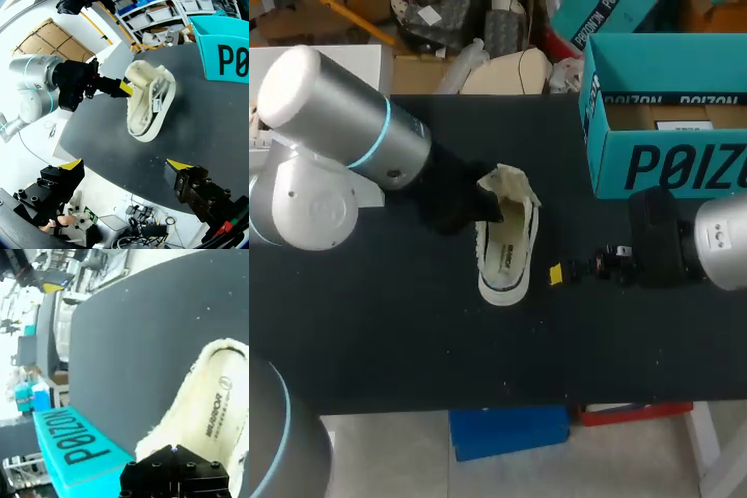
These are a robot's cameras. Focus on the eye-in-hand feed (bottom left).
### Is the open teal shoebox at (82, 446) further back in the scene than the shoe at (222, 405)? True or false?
True.

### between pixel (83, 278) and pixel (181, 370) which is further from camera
Pixel (83, 278).

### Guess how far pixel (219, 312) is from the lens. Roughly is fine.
172 millimetres.

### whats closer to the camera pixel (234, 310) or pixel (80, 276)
Pixel (234, 310).

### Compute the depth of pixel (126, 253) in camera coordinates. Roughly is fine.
1495 millimetres.

